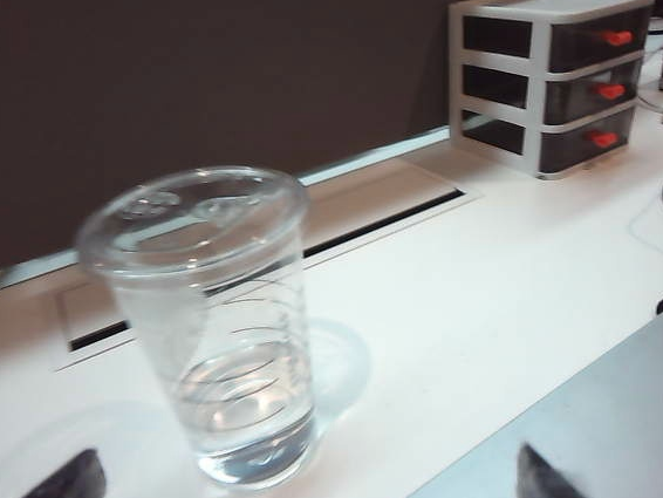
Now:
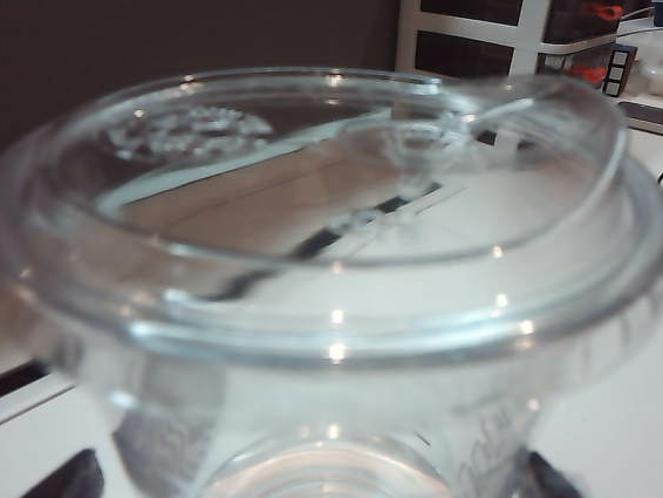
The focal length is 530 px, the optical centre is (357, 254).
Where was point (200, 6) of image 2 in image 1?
[278, 76]
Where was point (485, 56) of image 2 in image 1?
[512, 83]
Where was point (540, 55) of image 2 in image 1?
[548, 83]
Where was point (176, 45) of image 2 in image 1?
[263, 104]
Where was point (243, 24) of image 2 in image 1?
[311, 82]
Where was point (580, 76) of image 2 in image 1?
[598, 94]
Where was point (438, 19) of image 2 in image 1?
[475, 55]
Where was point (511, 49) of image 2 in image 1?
[526, 78]
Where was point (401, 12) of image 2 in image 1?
[449, 50]
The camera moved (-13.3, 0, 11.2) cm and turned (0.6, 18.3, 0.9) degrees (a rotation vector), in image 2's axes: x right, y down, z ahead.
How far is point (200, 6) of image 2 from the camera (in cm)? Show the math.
Match in image 1: (278, 76)
Lens distortion: small
With the camera's turn undone = (278, 76) rotated by (-0.6, -18.3, -0.9) degrees = (87, 66)
Disparity in x = 87 − 200 = -113 px
Pixels from centre = 87 − 357 = -270 px
Depth = (focal length × move right − pixels from centre × move ahead) ÷ disparity = (530 × (-13.3) − (-270) × 11.2) ÷ (-113) = (-7049 − (-3024)) ÷ (-113) = -4025 ÷ (-113) = 35.6 cm
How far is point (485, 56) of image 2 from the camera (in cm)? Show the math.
Match in image 1: (512, 83)
Lens distortion: small
With the camera's turn undone = (512, 83) rotated by (-0.6, -18.3, -0.9) degrees = (336, 95)
Disparity in x = 336 − 485 = -149 px
Pixels from centre = 336 − 357 = -21 px
Depth = (focal length × move right − pixels from centre × move ahead) ÷ disparity = (530 × (-13.3) − (-21) × 11.2) ÷ (-149) = (-7049 − (-235.2)) ÷ (-149) = -6813.8 ÷ (-149) = 45.7 cm
